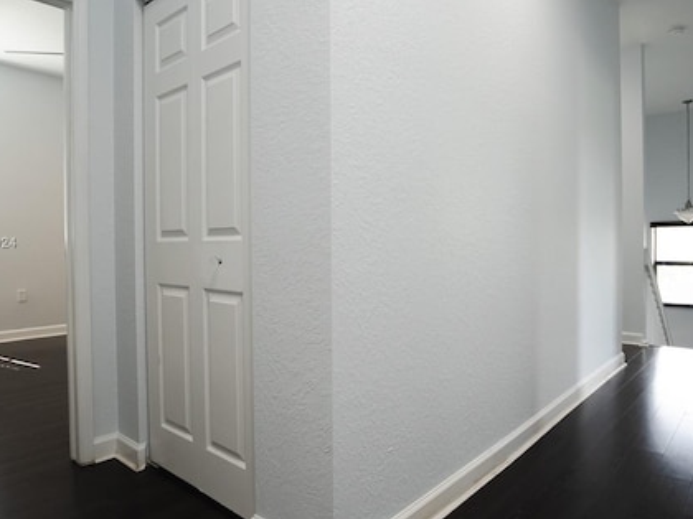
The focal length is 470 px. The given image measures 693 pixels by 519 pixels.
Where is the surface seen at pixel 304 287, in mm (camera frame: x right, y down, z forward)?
(-134, 86, 1474)

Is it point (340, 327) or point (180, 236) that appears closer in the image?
point (340, 327)

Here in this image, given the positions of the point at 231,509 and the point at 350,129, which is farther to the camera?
the point at 231,509

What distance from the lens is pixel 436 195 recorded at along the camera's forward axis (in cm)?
183

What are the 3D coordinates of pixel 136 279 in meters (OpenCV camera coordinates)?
(-1.01, 0.09, 2.22)

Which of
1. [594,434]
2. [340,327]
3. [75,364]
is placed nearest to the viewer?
[340,327]

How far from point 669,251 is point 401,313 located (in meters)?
8.31

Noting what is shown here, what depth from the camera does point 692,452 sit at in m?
2.44

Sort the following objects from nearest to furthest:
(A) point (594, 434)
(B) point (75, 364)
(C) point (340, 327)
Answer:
(C) point (340, 327), (B) point (75, 364), (A) point (594, 434)

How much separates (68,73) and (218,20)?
94 cm

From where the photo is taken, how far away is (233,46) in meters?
1.72

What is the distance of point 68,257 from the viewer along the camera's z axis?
223cm

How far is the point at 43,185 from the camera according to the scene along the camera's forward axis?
17.9 ft

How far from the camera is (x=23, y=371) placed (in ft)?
12.7

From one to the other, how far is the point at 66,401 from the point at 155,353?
1.49 metres

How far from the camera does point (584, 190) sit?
3.29 metres

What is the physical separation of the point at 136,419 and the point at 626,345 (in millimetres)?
4638

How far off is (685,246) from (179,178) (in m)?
8.67

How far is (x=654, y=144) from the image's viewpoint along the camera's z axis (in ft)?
25.9

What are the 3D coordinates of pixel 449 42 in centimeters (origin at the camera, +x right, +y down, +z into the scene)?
(42, -88, 189)

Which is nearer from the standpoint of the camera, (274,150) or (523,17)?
(274,150)

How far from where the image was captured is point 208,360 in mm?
1893

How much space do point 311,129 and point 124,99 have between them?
1342 mm
